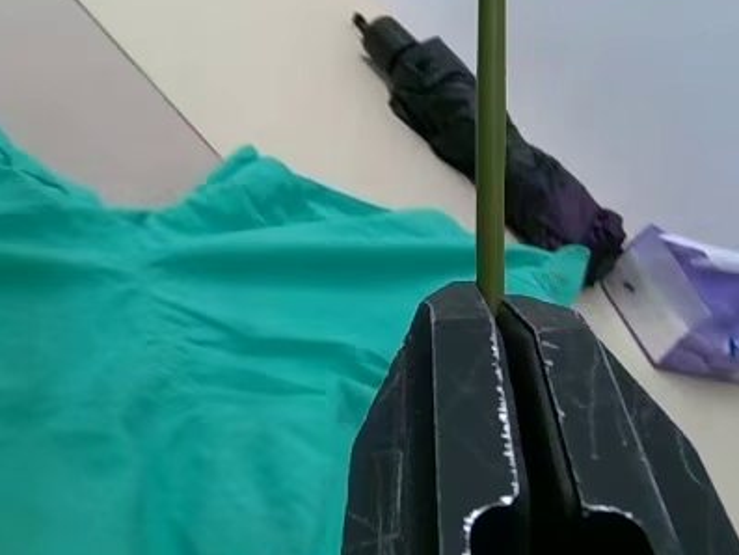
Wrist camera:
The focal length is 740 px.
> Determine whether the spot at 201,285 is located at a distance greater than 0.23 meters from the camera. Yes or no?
Yes.
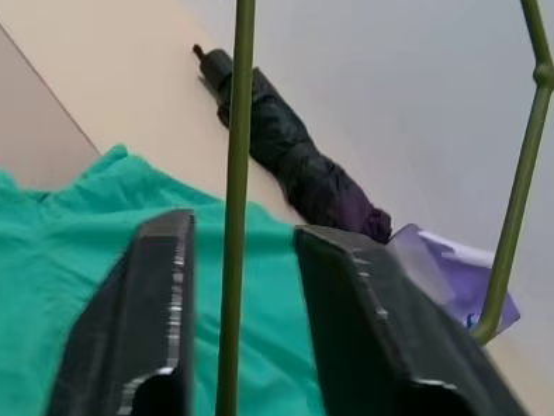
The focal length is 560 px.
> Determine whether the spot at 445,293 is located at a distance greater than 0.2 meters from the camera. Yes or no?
Yes.
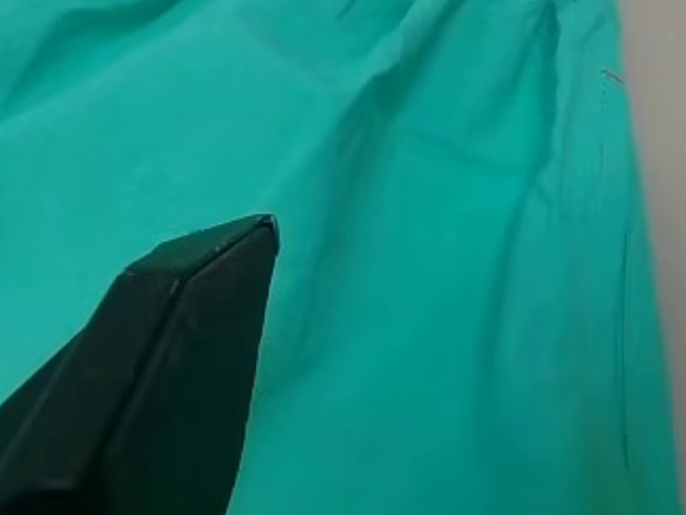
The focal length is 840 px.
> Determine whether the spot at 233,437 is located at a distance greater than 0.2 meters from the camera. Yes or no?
No.
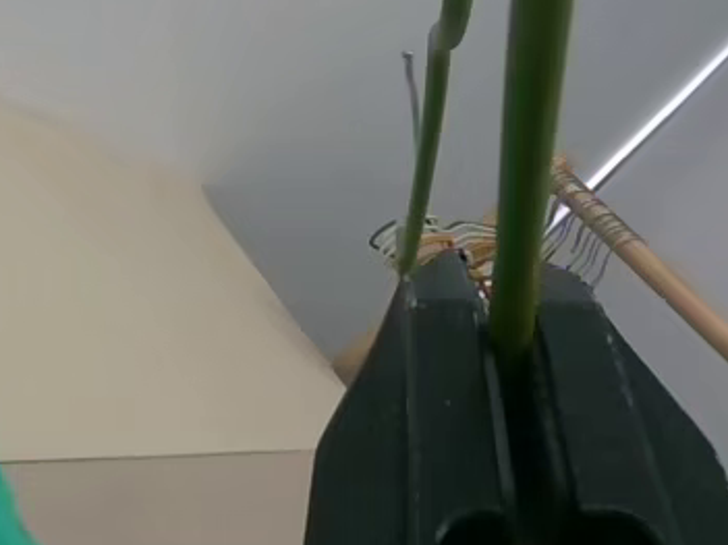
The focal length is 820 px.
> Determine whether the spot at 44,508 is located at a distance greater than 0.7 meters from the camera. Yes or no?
No.
